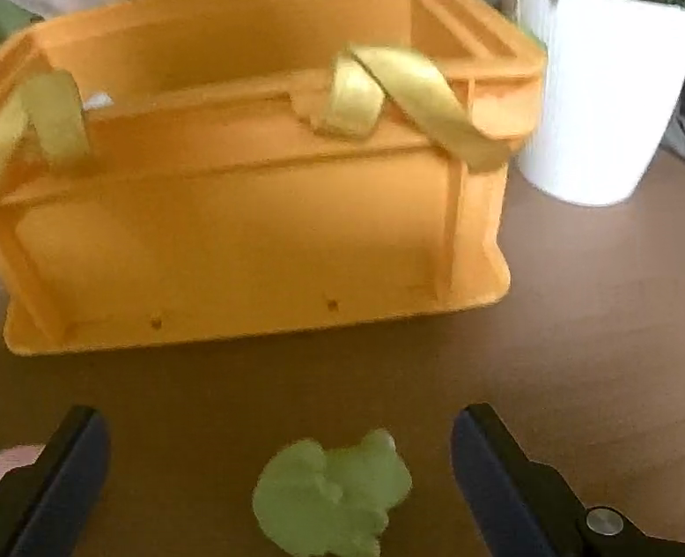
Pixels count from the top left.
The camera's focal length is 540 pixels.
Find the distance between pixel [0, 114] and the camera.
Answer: It's about 175 mm away.
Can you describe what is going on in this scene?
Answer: A gripper with two dark fingers is held over a brown wooden-looking surface, with a small green animal-shaped object between them. Behind it is an orange plastic bin with shiny gold ribbon on its rim. A white container stands to the right of the bin.
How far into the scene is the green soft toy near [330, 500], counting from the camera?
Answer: Approximately 177 mm.
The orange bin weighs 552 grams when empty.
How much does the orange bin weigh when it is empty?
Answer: 552 grams
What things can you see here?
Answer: There is an orange bin with gold ribbon, a white container, a small green animal-shaped object, part of a pink object and two gripper fingers on or above a brown surface.
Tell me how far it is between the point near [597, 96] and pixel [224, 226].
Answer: Estimated: 231 mm.
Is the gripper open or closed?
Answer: It is open.
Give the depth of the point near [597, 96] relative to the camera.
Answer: Close to 290 mm.
